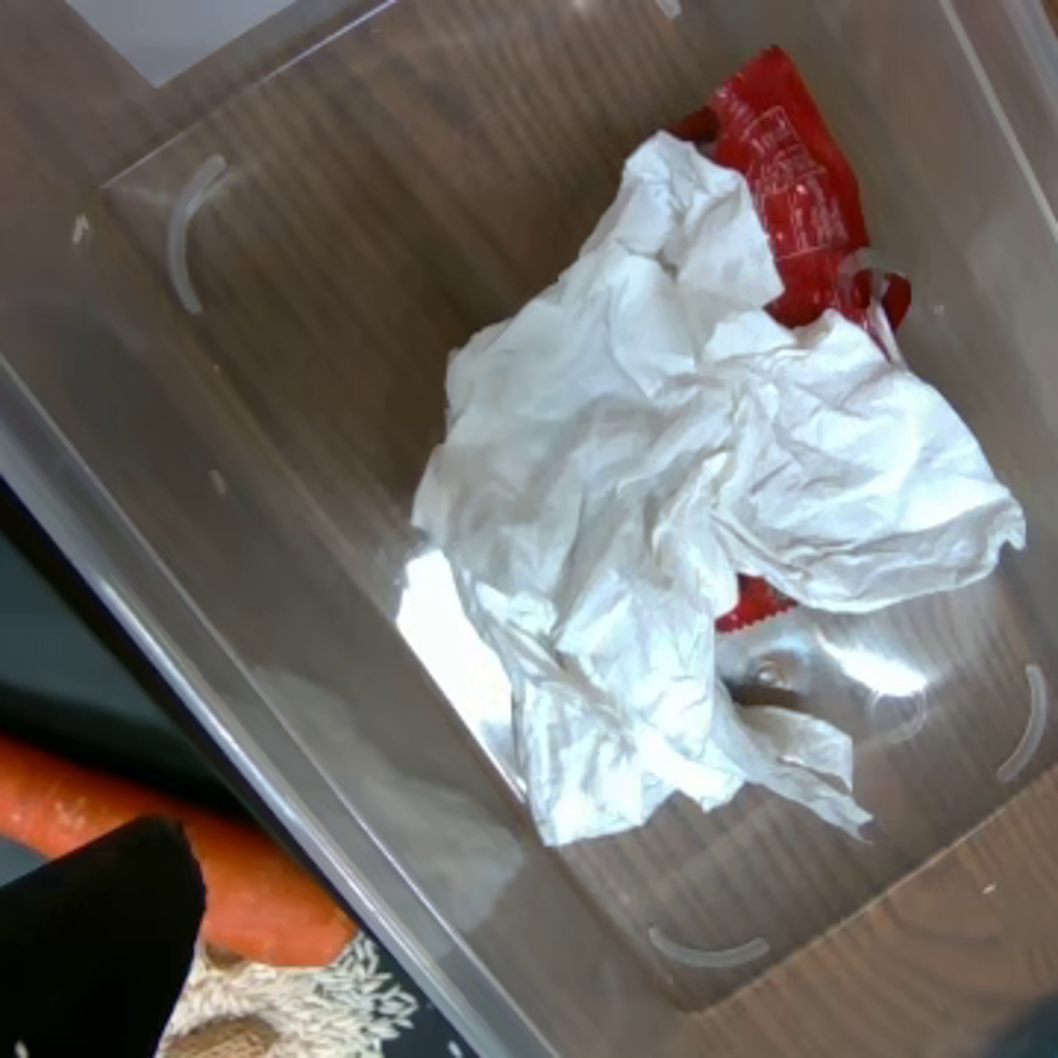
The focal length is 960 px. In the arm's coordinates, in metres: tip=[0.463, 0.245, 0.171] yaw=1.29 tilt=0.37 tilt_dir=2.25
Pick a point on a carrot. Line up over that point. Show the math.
Carrot: at (42, 797)
Spot straight below the gripper: (531, 585)
Error right in the picture ≈ -0.116 m
Error up in the picture ≈ -0.052 m
Picture right, in the arm's axes = (cos(yaw), sin(yaw)) = (cos(1.29), sin(1.29)) = (0.277, 0.961)
Picture up, in the arm's axes = (-sin(yaw), cos(yaw)) = (-0.961, 0.277)
Move = error right × picture right + error up × picture up = -0.116 × (0.277, 0.961) + (-0.052) × (-0.961, 0.277) = (0.018, -0.126) m
Goal = tip + move = (0.463, 0.245) + (0.018, -0.126) = (0.481, 0.119) m
Length of the move = √(0.018² + (-0.126)²) = 0.127 m
Lined up before moving (within 0.02 m)? 0.127 ≥ 0.02, so no
